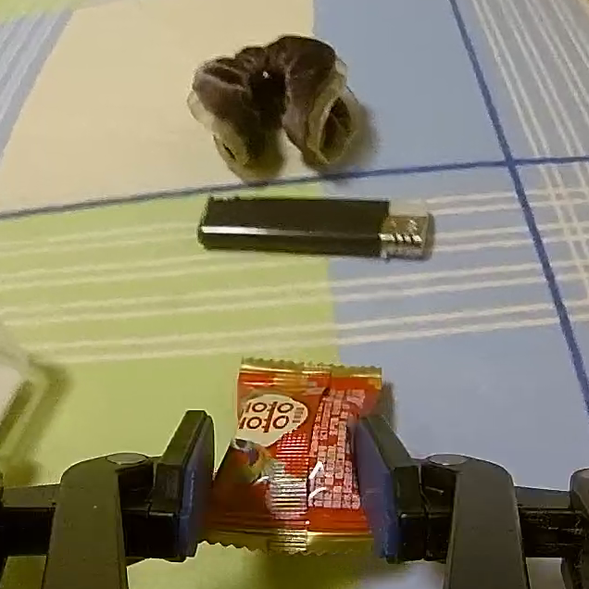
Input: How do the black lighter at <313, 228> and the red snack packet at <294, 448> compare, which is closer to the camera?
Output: the red snack packet
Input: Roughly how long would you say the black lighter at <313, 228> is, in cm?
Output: around 8.5 cm
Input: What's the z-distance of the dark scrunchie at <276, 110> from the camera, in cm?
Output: around 26.5 cm
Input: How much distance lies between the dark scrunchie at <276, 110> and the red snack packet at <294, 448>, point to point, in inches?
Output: around 6.1 in
